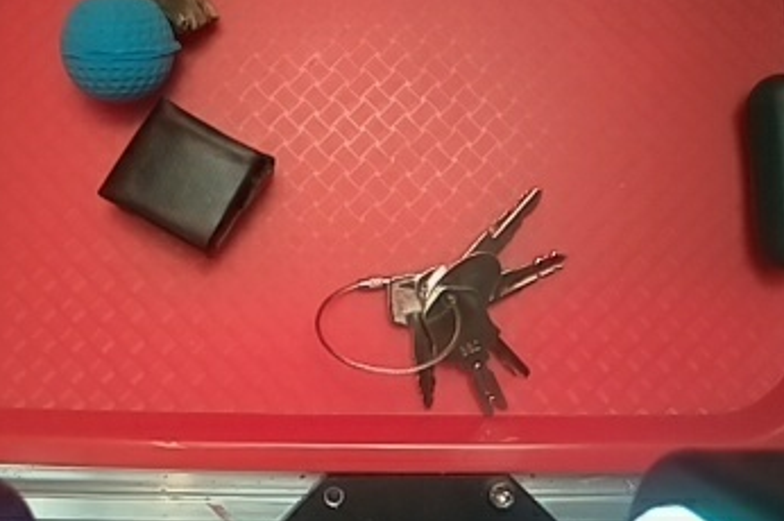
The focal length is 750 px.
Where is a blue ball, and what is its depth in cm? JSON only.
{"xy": [116, 41], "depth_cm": 26.4}
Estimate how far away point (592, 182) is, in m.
0.29
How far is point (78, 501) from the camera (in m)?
0.29
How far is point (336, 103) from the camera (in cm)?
29.6
